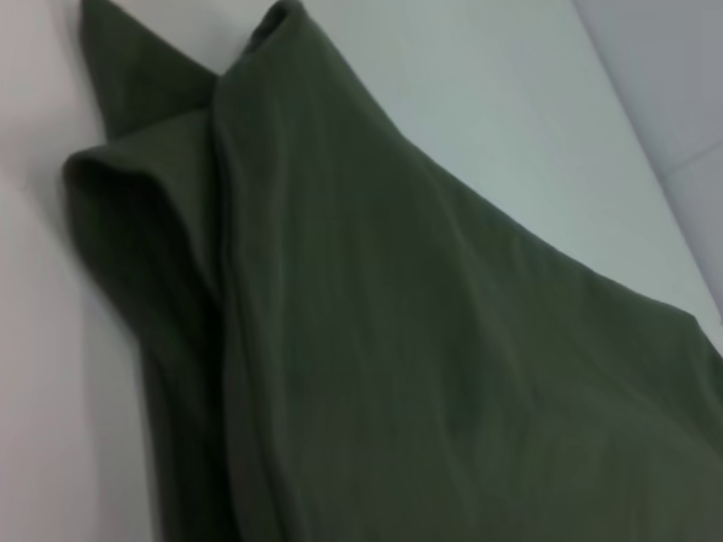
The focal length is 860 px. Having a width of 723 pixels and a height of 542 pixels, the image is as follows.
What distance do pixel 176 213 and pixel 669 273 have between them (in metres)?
0.68

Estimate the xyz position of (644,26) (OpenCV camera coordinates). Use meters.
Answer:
(0.355, -0.308, 1.088)

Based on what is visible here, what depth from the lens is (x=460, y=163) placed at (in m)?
0.49

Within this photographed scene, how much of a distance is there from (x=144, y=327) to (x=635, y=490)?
0.793 feet

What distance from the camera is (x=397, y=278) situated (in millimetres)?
292

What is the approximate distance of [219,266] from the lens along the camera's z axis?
0.23m

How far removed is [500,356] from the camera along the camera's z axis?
1.041 feet

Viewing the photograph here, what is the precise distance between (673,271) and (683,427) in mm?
382

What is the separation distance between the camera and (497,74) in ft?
2.14

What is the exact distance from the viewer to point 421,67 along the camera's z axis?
0.52 m

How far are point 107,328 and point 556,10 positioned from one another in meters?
0.90

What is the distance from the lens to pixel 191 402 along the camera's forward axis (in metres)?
0.22

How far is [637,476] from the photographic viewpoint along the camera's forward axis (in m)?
0.38

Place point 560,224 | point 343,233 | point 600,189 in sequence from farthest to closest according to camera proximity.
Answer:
point 600,189 > point 560,224 > point 343,233

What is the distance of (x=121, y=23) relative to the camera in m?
0.27

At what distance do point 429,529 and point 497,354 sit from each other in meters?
0.08

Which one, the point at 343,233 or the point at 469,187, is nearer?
the point at 343,233

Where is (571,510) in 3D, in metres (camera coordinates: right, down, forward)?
(0.079, 0.090, 0.325)

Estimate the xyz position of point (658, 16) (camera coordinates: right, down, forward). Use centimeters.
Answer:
(36.9, -31.8, 107.9)

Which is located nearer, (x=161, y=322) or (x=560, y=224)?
(x=161, y=322)

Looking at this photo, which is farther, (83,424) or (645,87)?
(645,87)

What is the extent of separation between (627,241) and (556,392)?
1.330ft

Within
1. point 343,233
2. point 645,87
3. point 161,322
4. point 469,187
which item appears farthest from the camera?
point 645,87
